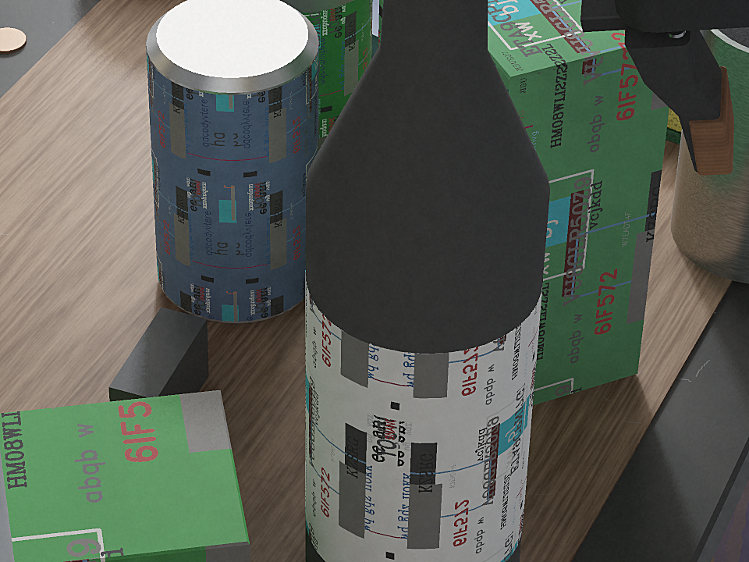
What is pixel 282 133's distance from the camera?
3.064 ft

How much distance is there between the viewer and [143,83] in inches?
44.02

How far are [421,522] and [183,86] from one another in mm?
209

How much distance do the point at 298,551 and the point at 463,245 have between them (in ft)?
0.672

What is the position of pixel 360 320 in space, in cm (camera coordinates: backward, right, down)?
(-75.5, -0.4, 1.2)

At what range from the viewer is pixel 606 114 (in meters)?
0.877

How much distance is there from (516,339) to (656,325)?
0.237m

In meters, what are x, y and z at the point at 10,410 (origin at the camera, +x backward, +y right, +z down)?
(-0.951, -0.141, 0.050)

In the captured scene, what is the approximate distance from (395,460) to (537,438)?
168 mm

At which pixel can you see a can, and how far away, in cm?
[232, 154], 93.2 cm

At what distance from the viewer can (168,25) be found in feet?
3.082

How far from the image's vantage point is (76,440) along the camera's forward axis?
845 millimetres

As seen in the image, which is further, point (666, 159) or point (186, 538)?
point (666, 159)

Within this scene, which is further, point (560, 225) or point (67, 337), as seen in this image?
point (67, 337)

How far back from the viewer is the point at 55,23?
1.157 m

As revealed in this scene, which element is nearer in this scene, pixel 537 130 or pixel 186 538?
pixel 186 538

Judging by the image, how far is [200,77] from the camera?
91.5 centimetres

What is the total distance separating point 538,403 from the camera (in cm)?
96.0
